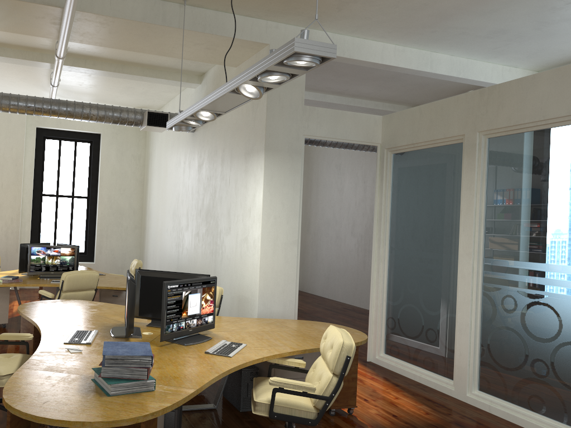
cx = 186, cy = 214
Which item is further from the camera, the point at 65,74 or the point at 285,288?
the point at 65,74

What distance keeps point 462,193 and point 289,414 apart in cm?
346

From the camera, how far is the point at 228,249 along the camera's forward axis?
7.29m

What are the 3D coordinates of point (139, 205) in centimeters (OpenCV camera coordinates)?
(-122, -23, 1288)

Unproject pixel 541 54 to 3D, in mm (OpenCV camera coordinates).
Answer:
(5045, -2274, 7038)

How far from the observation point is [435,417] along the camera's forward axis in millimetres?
4886

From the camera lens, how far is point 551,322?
4.61 meters

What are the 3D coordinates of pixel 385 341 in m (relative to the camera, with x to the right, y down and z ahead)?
(2.69, 1.74, 6.71)

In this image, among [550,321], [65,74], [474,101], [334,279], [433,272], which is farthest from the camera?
[334,279]

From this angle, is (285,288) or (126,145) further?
(126,145)

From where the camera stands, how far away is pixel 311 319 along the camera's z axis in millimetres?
9759

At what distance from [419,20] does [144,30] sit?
3406 mm

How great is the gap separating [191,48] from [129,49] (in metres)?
0.87

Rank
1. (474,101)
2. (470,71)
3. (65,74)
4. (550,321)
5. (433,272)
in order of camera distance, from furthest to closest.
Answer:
1. (65,74)
2. (470,71)
3. (433,272)
4. (474,101)
5. (550,321)

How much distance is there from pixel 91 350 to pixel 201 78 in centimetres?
615

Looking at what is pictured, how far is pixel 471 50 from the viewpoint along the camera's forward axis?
23.0ft

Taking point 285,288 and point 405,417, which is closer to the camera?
point 405,417

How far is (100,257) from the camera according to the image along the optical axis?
12.6 m

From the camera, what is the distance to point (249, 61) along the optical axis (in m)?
6.92

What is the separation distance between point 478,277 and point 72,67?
6.64 meters

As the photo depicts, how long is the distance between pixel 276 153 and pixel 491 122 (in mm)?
2367

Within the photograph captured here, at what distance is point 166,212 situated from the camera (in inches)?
420

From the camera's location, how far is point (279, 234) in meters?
6.39
